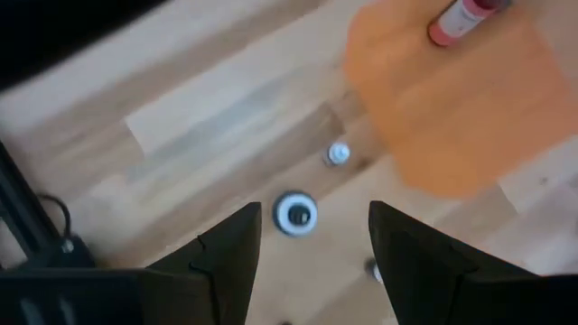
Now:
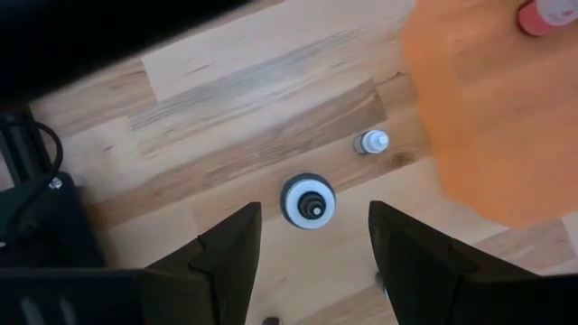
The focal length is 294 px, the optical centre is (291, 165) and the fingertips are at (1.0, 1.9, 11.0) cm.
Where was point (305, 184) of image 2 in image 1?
[290, 199]
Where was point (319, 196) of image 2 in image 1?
[303, 206]
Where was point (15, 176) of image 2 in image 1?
[27, 250]
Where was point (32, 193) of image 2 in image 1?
[48, 260]
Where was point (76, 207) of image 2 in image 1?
[91, 263]
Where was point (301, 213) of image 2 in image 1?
[291, 224]
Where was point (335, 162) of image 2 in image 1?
[310, 176]
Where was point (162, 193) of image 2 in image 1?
[164, 234]
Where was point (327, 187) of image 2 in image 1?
[309, 198]
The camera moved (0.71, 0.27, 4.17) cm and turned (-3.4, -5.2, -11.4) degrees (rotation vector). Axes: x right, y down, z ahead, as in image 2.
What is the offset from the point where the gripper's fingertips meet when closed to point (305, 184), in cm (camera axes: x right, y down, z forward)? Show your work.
Match in image 1: (290, 199)
Lens distortion: small
With the camera's turn undone = (290, 199) rotated by (3.4, 5.2, 11.4) degrees = (312, 183)
Disparity in x = 312 - 305 = 7 px, too small to triangulate
Depth ≈ 16.5 cm
Right of the camera = (x - centre x) * depth / focal length = (305 - 291) * 16.5 / 294 = 0.8 cm
Down from the camera = (y - centre y) * depth / focal length = (184 - 165) * 16.5 / 294 = 1.1 cm
Offset = (right, down, depth) - fingertips = (0.8, 1.1, 16.5) - (1.0, 1.9, 11.0) = (-0.2, -0.8, 5.5) cm
Is that point where the fingertips would close? no
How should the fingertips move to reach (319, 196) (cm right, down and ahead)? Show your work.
Match in image 1: (303, 206)
Lens distortion: small
With the camera's turn undone = (303, 206) rotated by (3.4, 5.2, 11.4) degrees = (323, 193)
Disparity in x = 323 - 319 = 4 px, too small to triangulate
Depth ≈ 16.2 cm
Right of the camera = (x - centre x) * depth / focal length = (319 - 291) * 16.2 / 294 = 1.5 cm
Down from the camera = (y - centre y) * depth / focal length = (196 - 165) * 16.2 / 294 = 1.7 cm
Offset = (right, down, depth) - fingertips = (1.5, 1.7, 16.2) - (1.0, 1.9, 11.0) = (0.5, -0.2, 5.2) cm
Is that point where the fingertips would close? no
